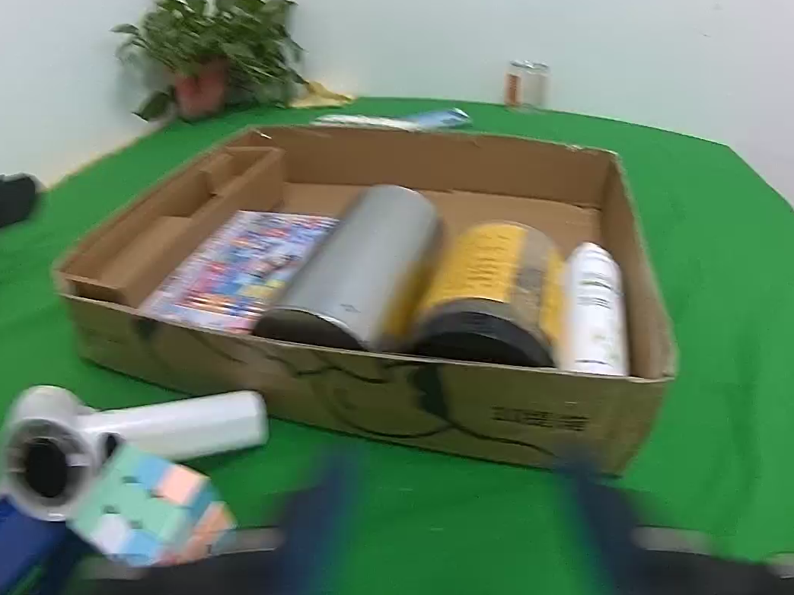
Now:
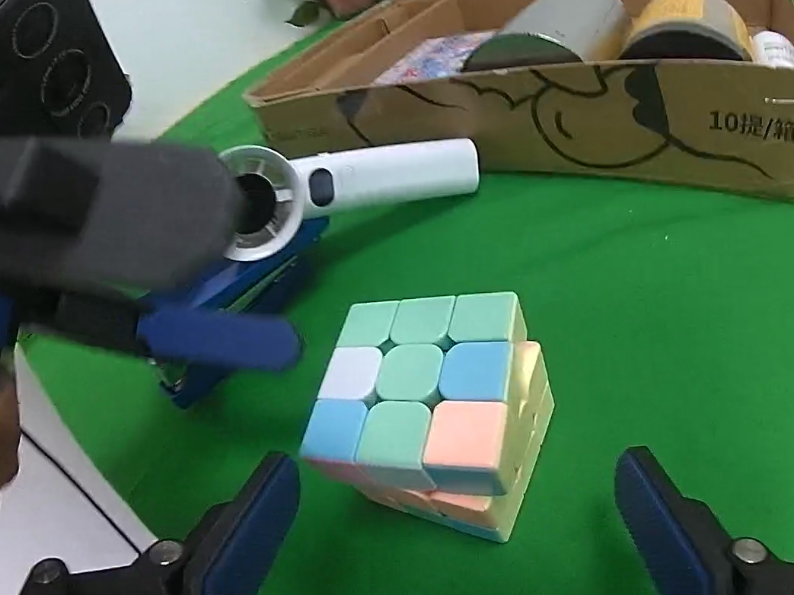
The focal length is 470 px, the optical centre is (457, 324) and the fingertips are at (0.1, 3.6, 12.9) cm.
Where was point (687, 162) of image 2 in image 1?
[468, 441]
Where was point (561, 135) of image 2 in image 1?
[344, 407]
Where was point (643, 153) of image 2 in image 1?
[425, 430]
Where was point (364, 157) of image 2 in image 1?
[153, 418]
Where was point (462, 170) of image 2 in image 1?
[245, 430]
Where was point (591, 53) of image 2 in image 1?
[380, 323]
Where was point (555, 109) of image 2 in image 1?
[337, 387]
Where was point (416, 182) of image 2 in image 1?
[200, 443]
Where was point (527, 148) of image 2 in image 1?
[312, 410]
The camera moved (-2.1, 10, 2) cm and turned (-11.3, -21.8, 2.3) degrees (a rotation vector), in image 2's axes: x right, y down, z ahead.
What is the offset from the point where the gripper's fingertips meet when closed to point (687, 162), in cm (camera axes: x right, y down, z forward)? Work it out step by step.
Match in image 1: (468, 441)
Lens distortion: too large to triangulate
Depth ≈ 22.0 cm
Right of the camera ≈ 12.4 cm
Down from the camera ≈ -8.7 cm
From the fingertips = (right, down, depth) - fingertips = (12.4, -8.7, 22.0) - (0.1, 3.6, 12.9) = (12.3, -12.3, 9.1) cm
Is that point where the fingertips would close? no
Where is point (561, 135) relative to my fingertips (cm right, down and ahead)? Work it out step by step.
Match in image 1: (344, 407)
Lens distortion: too large to triangulate
Depth ≈ 24.3 cm
Right of the camera ≈ 5.8 cm
Down from the camera ≈ -10.6 cm
From the fingertips = (right, down, depth) - fingertips = (5.8, -10.6, 24.3) - (0.1, 3.6, 12.9) = (5.7, -14.2, 11.4) cm
Is that point where the fingertips would close? no
